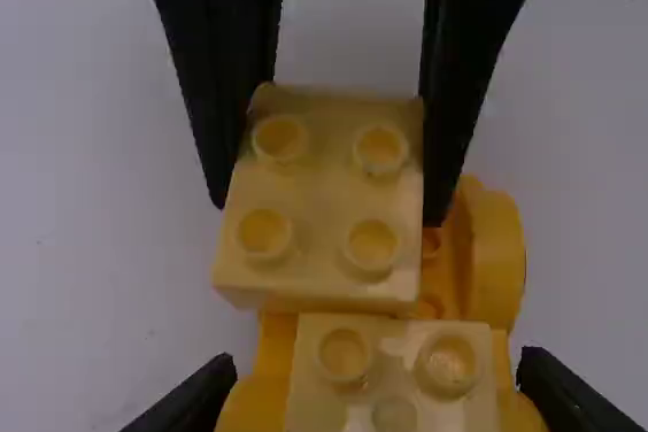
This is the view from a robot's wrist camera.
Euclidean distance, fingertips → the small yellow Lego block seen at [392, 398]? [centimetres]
roughly 2.9 centimeters
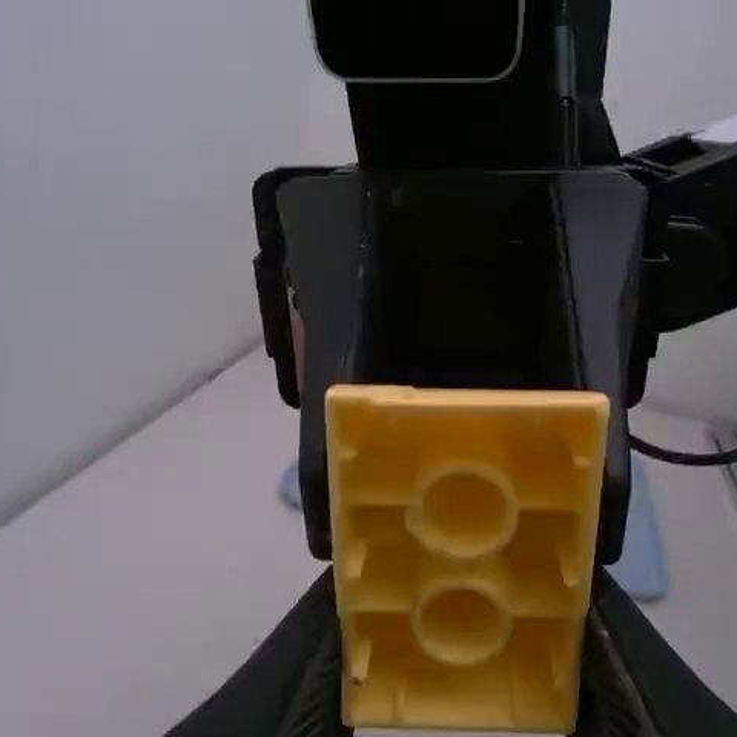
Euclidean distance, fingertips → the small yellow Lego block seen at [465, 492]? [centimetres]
roughly 3.4 centimeters
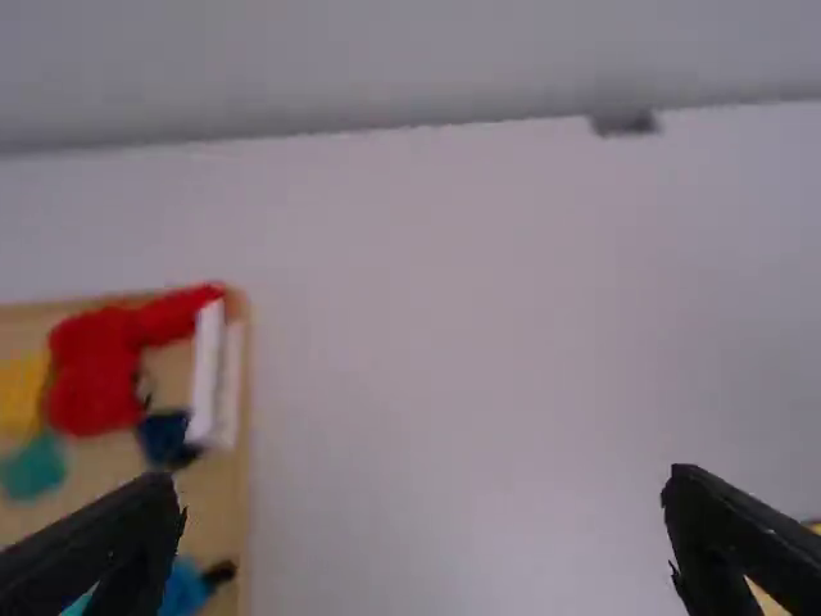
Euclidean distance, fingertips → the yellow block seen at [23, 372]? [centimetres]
roughly 39.2 centimeters
